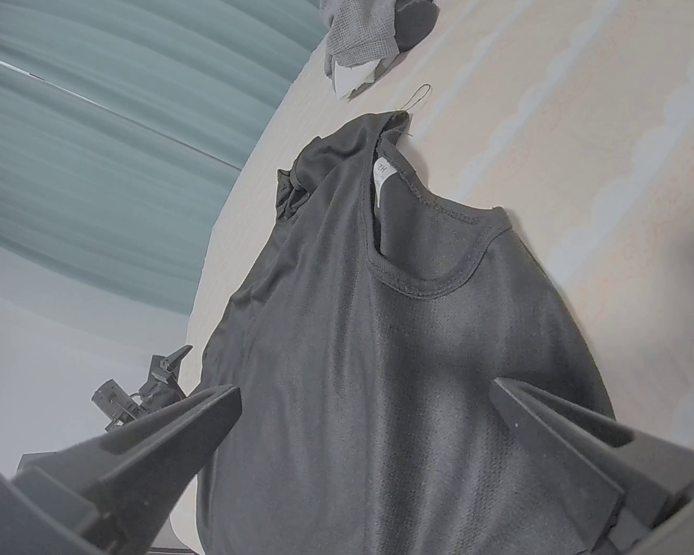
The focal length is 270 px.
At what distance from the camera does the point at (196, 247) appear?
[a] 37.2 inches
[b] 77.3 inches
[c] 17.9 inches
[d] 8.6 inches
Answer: [b]
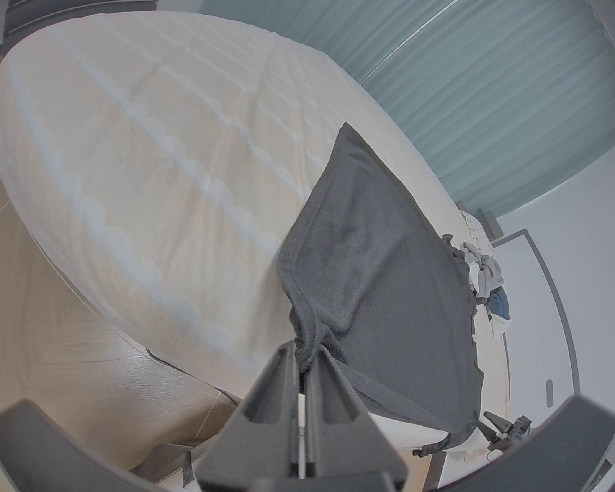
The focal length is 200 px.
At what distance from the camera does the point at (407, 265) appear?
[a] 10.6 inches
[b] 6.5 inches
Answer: [a]
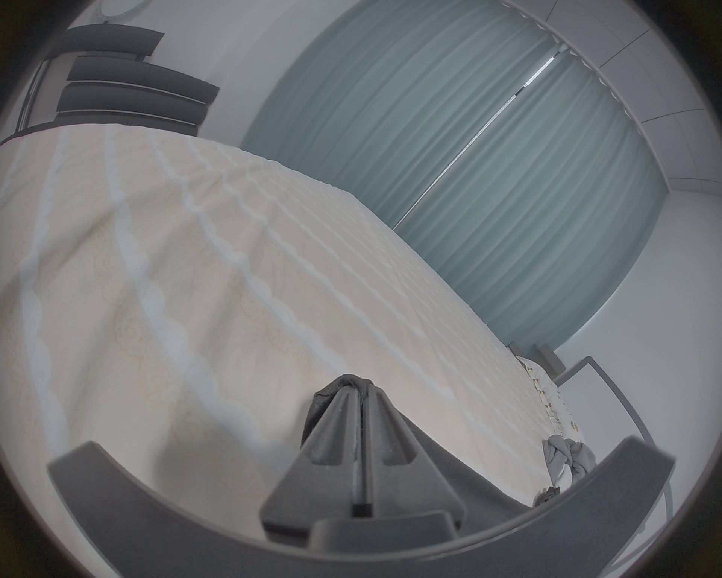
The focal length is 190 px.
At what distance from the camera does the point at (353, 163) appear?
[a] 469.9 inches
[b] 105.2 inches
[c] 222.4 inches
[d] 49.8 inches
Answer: [d]
